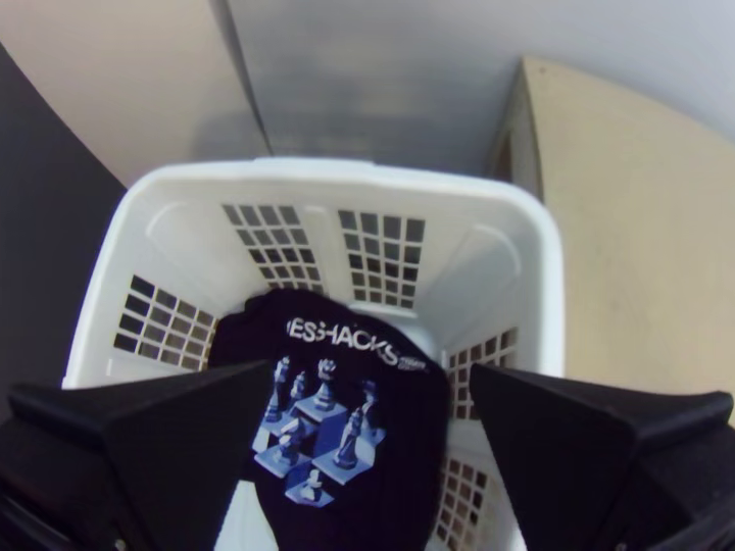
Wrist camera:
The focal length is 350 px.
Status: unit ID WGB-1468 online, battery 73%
- How far into the scene is the spot at (459, 295), counting from the camera?
- roughly 36.6cm
- Please tell me the depth of the white basket near (343, 170) as seen from the camera.
- roughly 27.3cm
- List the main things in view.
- White basket, dark printed garment, black gripper jaws
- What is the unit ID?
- The unit ID is WGB-1468.
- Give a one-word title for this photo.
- Laundry
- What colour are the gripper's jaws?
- Black
